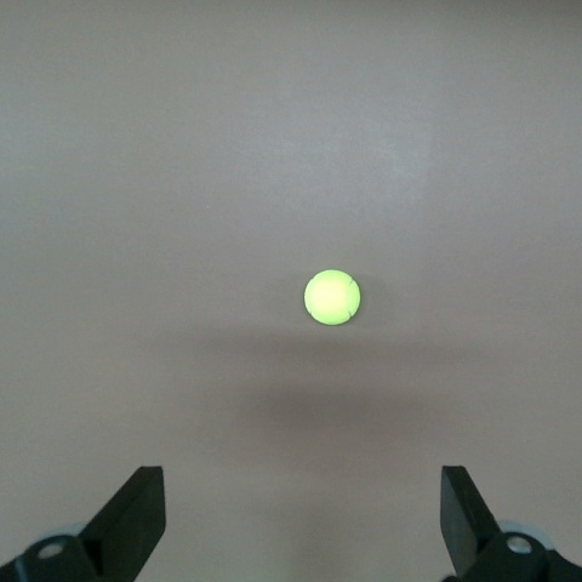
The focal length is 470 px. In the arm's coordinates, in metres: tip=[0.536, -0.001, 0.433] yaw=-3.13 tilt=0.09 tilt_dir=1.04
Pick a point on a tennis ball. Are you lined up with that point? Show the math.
Tennis ball: at (331, 291)
Where the gripper would land: (340, 294)
Error right in the picture ~ -0.011 m
Error up in the picture ~ 0.004 m
Picture right, in the arm's axes = (cos(yaw), sin(yaw)) = (cos(-3.13), sin(-3.13)) = (-1.000, -0.012)
Picture up, in the arm's axes = (-sin(yaw), cos(yaw)) = (0.012, -1.000)
Move = error right * picture right + error up * picture up = -0.011 * (-1.000, -0.012) + 0.004 * (0.012, -1.000) = (0.011, -0.004) m
Goal = tip + move = (0.536, -0.001) + (0.011, -0.004) = (0.547, -0.005) m
Distance to move = sqrt(0.011**2 + (-0.004)**2) = 0.012 m
Lined up (within 0.02 m)? 0.012 < 0.02, so yes
